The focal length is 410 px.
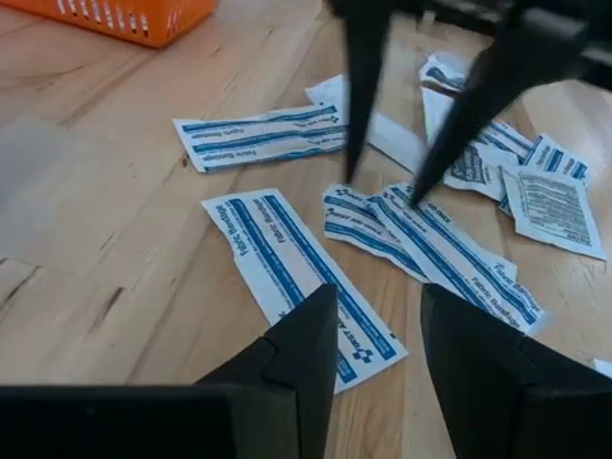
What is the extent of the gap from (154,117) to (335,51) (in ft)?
0.519

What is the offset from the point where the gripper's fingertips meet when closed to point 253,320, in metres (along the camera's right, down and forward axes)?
(-0.037, 0.009, 0.026)

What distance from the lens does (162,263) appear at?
14.4 cm

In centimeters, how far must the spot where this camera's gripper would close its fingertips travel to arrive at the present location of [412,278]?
5.2

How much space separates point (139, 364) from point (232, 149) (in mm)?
108

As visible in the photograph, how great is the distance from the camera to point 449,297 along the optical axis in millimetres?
93

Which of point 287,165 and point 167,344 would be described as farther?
point 287,165

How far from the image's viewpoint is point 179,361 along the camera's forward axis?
0.121m

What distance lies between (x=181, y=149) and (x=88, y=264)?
71 millimetres

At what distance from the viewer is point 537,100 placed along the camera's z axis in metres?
0.308

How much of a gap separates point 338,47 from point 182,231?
21.7cm

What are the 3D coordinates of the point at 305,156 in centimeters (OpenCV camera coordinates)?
(0.0, -3.6, 20.2)

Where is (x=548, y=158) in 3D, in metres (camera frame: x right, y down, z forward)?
(0.144, -0.042, 0.231)

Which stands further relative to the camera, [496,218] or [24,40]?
[24,40]

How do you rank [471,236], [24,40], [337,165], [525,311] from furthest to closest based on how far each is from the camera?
1. [24,40]
2. [337,165]
3. [471,236]
4. [525,311]

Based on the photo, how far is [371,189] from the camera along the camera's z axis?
19.2 centimetres

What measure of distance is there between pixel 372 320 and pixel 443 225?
65mm

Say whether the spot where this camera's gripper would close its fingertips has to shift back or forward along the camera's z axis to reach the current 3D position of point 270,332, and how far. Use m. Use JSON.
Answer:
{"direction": "back", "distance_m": 0.030}

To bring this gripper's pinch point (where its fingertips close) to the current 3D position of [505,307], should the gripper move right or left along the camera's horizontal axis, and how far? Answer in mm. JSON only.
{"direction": "right", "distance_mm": 56}

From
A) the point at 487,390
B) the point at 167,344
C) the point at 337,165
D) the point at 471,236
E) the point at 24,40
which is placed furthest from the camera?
the point at 24,40

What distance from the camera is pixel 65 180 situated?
0.166 m

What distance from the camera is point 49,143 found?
180 millimetres

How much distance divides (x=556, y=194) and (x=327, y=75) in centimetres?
15.8

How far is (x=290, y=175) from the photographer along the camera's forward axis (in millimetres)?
190

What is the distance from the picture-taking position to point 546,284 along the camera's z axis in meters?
0.165

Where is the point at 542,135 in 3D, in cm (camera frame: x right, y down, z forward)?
(14.9, -5.9, 24.7)

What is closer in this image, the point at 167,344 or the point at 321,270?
the point at 167,344
